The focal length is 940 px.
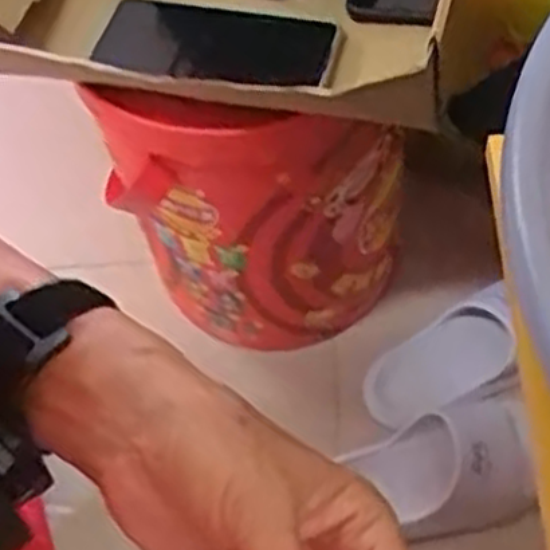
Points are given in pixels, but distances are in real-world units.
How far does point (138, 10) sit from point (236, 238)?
0.183 metres

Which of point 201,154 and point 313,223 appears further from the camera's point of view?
point 313,223

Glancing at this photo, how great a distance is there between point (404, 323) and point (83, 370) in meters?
0.609

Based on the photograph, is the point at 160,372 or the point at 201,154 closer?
the point at 160,372

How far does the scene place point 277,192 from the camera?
67.9 cm

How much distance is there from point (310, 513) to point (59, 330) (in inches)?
4.17

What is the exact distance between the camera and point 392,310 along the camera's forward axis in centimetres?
90.6

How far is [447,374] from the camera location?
887mm

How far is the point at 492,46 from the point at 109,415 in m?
0.681

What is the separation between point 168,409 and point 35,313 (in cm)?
6.5

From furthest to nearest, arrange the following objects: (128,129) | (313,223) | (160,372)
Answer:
(313,223)
(128,129)
(160,372)

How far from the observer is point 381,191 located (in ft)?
2.448

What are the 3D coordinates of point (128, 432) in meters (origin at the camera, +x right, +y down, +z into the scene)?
(-0.047, 0.050, 0.310)

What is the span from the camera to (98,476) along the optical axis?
32.1 cm

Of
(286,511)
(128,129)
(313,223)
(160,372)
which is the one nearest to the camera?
(286,511)

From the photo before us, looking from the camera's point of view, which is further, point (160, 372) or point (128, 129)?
point (128, 129)

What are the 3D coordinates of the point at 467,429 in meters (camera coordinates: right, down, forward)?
(0.164, 0.132, 0.797)

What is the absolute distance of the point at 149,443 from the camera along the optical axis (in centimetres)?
30.3

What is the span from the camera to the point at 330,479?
0.304m

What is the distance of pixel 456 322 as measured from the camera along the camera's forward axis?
2.942 ft

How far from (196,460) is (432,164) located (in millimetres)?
724

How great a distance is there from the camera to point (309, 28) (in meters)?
0.635

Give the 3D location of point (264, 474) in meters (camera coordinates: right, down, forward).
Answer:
(-0.003, 0.059, 0.287)
